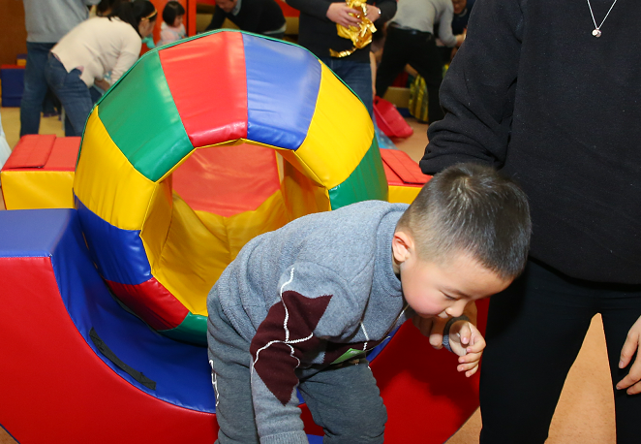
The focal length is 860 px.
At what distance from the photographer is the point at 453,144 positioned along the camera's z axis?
147 centimetres

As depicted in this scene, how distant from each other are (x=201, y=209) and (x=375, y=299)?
1715 mm

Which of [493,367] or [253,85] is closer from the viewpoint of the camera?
[493,367]

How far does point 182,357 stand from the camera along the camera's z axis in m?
2.47

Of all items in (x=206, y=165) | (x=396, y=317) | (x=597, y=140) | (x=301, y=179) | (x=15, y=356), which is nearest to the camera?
(x=597, y=140)

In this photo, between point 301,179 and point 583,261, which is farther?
point 301,179

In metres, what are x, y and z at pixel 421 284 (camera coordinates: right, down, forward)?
(0.16, 0.10, 1.36)

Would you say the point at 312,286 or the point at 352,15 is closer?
the point at 312,286

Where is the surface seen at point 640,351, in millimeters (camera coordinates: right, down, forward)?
(487, 198, 1326)

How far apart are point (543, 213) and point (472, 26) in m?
0.33

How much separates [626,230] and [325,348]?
56cm

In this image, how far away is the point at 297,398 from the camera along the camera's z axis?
1580mm

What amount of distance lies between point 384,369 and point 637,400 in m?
0.86

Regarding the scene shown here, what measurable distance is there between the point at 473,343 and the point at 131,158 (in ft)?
3.57

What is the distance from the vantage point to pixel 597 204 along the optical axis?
1.33 m

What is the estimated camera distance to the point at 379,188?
7.70ft

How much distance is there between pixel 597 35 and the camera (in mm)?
1287

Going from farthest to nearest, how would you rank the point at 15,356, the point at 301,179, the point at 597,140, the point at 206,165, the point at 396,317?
the point at 206,165
the point at 301,179
the point at 15,356
the point at 396,317
the point at 597,140

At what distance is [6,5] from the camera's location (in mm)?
8924

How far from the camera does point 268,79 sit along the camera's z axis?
7.60ft

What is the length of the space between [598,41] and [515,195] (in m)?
0.25

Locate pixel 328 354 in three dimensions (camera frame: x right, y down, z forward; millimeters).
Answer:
(15, 248, 1600)

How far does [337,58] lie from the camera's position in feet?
12.6
